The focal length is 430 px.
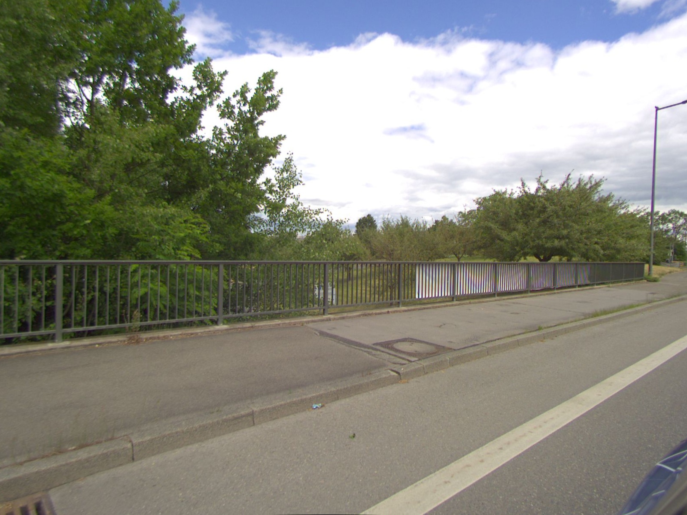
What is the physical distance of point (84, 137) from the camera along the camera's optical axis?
21.7 feet

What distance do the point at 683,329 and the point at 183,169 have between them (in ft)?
35.7

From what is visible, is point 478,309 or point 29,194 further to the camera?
point 478,309

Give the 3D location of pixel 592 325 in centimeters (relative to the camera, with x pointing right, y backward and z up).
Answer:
(527, -927, -138)

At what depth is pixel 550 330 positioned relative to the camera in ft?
26.0

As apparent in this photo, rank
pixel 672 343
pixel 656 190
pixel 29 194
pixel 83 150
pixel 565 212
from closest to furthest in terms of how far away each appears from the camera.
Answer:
1. pixel 29 194
2. pixel 83 150
3. pixel 672 343
4. pixel 565 212
5. pixel 656 190

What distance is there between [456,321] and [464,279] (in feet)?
11.2

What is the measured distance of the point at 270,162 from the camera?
9.70m

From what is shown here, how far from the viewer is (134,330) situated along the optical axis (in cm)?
822

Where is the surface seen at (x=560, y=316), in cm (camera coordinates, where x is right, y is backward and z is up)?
(474, -955, -124)

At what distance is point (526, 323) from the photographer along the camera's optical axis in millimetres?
8298

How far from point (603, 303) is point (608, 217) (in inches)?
661

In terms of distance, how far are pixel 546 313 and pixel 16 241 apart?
33.4ft

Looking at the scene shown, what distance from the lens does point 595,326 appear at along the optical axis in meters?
9.01

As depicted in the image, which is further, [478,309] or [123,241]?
[478,309]

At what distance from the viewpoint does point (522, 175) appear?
2641 cm

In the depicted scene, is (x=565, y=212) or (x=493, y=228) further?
(x=493, y=228)

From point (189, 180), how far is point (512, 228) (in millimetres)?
23481

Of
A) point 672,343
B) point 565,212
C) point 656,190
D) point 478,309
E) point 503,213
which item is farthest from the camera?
point 503,213

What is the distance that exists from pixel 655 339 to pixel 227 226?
1025cm

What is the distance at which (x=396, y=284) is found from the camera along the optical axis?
9503 mm

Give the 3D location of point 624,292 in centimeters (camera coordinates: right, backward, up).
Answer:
(1007, -1576, -122)

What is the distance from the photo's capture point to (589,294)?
47.9ft
